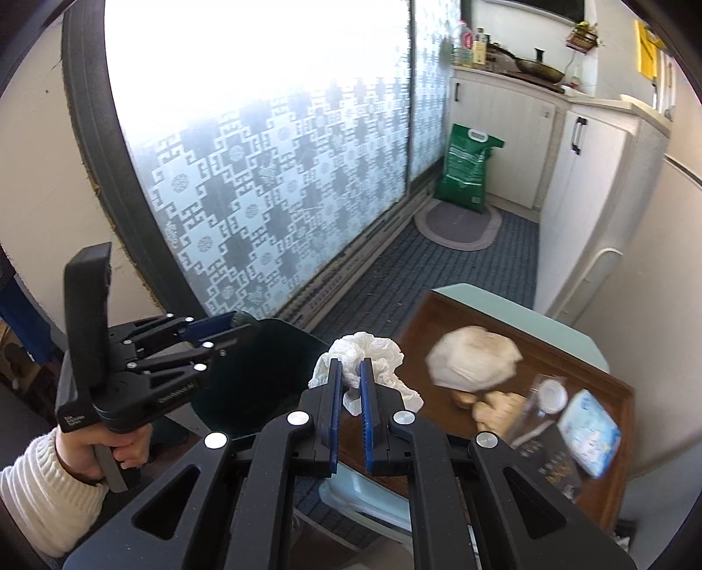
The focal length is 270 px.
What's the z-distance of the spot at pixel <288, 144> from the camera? Roughly 45.2 centimetres
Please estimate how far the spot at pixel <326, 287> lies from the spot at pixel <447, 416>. Roughly 61.6 centimetres
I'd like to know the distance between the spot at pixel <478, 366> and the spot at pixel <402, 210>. Roughly 95.0 centimetres
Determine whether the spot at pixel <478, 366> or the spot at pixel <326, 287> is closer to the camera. The spot at pixel <478, 366>
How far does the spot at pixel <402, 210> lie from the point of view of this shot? Roughly 104.9 centimetres
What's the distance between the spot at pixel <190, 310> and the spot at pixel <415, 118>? Roughly 96.1 centimetres
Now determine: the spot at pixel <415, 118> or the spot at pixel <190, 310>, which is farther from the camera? The spot at pixel <415, 118>
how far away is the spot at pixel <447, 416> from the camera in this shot Roughly 18.4 centimetres
